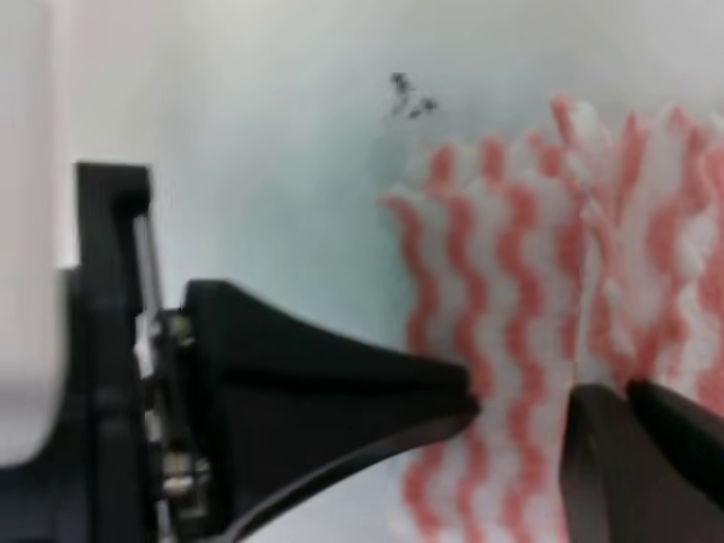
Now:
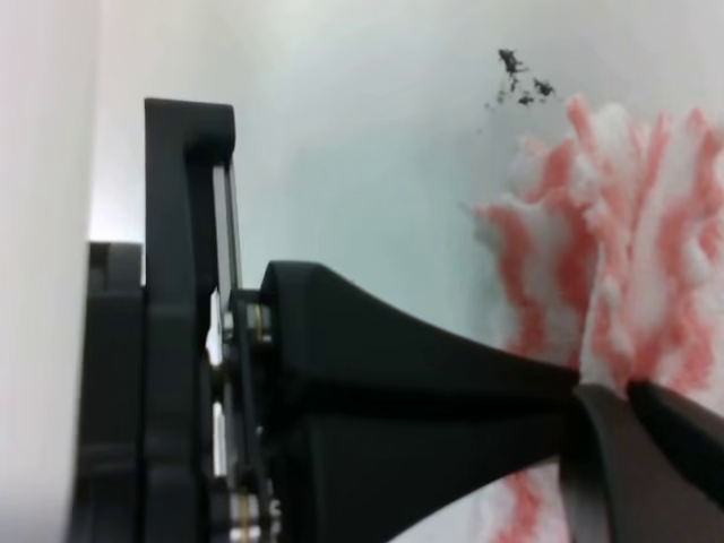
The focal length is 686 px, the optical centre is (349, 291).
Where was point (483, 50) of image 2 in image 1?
[377, 76]
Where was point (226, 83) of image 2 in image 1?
[169, 103]
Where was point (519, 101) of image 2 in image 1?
[409, 114]
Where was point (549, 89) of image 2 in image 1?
[433, 105]
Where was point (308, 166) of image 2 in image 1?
[240, 173]
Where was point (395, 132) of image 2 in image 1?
[311, 143]
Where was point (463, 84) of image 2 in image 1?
[364, 101]
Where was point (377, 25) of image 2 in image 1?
[293, 53]
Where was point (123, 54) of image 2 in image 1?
[79, 80]
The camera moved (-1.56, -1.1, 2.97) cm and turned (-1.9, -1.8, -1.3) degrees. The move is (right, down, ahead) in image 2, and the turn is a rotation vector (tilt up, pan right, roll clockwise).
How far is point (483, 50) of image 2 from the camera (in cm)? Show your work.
Match in image 1: (377, 76)
Lens distortion: small
Without the rotation = (377, 76) rotated by (1.9, 1.8, 1.3) degrees = (404, 51)
Parallax in x = 404 - 483 = -79 px
Pixels from centre = 404 - 349 = 55 px
Depth = (focal length * move right - pixels from centre * move ahead) / parallax = (686 * (-1.56) - 55 * 2.97) / (-79) = (-1070.16 - 163.35) / (-79) = -1233.51 / (-79) = 15.6 cm
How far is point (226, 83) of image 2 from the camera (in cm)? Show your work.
Match in image 1: (169, 103)
Lens distortion: small
Without the rotation = (169, 103) rotated by (1.9, 1.8, 1.3) degrees = (195, 76)
Parallax in x = 195 - 226 = -31 px
Pixels from centre = 195 - 349 = -154 px
Depth = (focal length * move right - pixels from centre * move ahead) / parallax = (686 * (-1.56) - (-154) * 2.97) / (-31) = (-1070.16 - (-457.38)) / (-31) = -612.78 / (-31) = 19.8 cm
